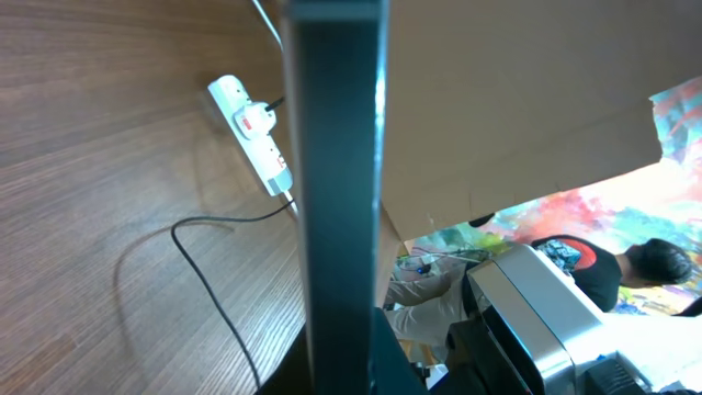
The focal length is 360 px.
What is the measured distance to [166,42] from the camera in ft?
1.66

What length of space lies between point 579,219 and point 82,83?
8.506 feet

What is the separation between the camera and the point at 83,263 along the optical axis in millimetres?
329

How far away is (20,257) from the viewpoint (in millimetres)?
291

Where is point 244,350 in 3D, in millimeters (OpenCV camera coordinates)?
(-137, 194, 452)

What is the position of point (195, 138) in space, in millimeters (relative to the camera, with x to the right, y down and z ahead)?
(-218, -84, 496)

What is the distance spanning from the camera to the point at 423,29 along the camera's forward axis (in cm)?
77.7

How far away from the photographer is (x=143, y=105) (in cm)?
43.9

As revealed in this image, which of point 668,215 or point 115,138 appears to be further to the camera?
point 668,215

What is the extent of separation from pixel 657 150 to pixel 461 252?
6.232 ft

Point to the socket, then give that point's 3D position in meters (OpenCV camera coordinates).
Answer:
(255,131), at (-0.148, -0.103, 0.545)

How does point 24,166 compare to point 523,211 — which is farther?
point 523,211

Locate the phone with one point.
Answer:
(336,165)

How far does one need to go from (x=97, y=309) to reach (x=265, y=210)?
0.28 m

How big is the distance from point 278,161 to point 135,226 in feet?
0.87

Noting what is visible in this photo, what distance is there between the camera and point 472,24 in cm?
74.8

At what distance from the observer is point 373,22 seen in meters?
0.04

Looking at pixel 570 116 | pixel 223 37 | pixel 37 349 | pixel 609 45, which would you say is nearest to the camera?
pixel 37 349

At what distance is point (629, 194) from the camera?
2122 millimetres
